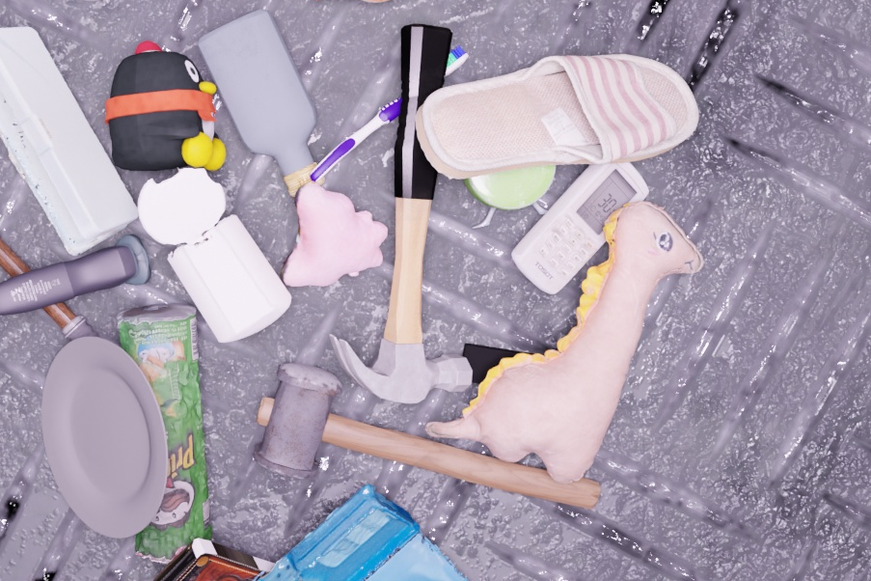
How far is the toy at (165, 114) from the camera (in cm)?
77.1
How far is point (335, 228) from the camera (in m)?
0.77
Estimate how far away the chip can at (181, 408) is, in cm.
80.1
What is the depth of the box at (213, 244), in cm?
76.9
